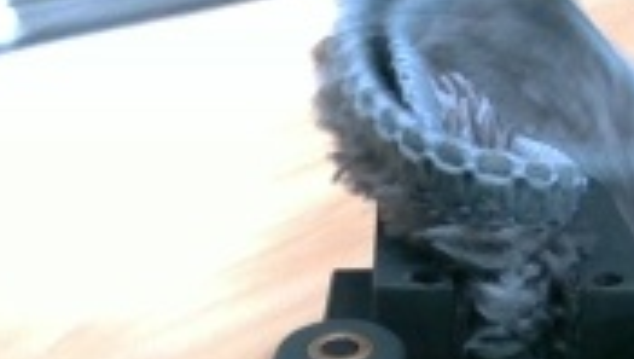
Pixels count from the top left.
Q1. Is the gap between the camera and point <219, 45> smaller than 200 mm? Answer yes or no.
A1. No

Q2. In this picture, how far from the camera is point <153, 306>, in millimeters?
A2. 338 mm

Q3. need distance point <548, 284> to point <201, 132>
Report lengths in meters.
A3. 0.355 m

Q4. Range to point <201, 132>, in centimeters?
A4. 43.1 cm

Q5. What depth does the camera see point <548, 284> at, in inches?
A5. 3.5 in

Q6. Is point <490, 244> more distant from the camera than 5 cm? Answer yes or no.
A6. Yes

